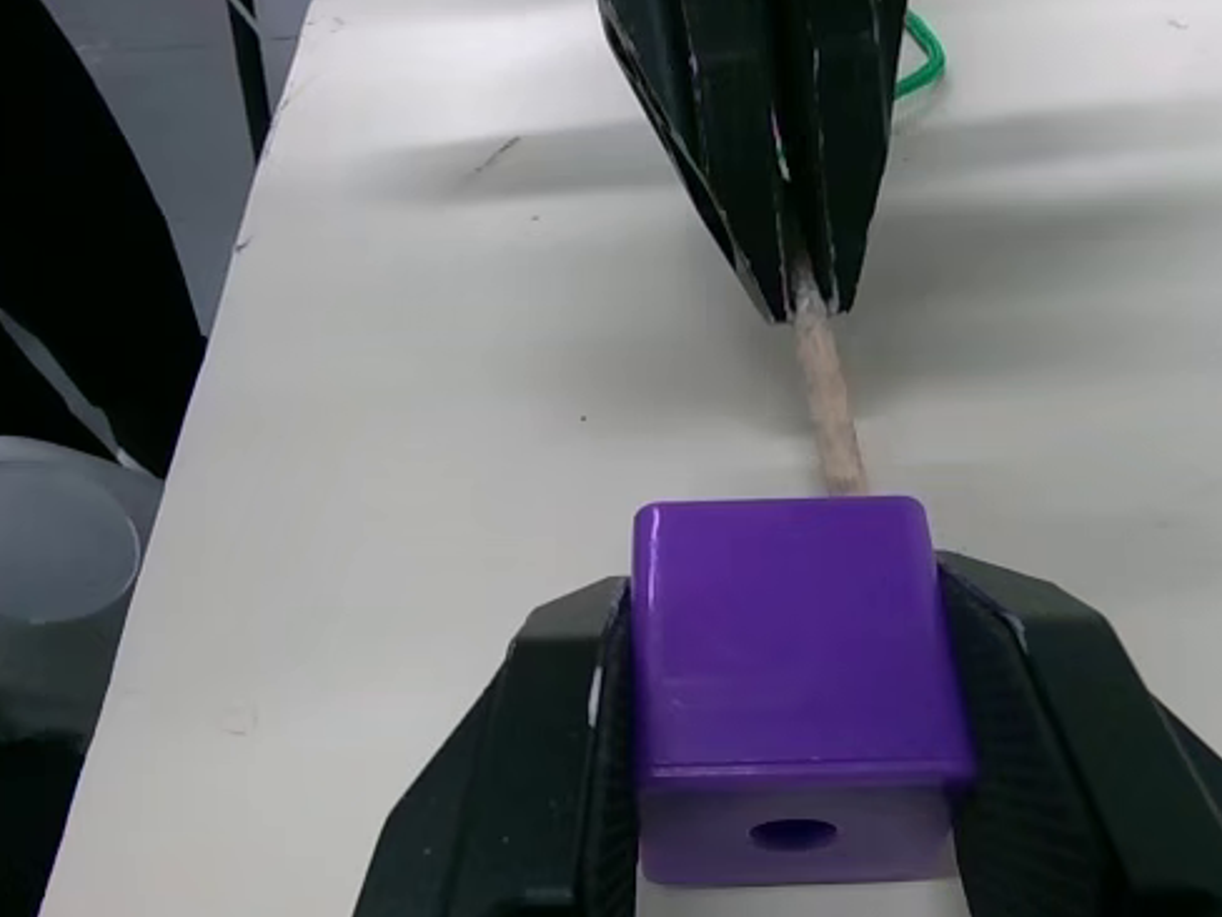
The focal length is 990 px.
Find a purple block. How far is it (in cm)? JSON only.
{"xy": [802, 677], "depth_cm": 8.2}
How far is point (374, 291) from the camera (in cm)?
14.8
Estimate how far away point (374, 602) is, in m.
0.118
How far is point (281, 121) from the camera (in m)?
0.173
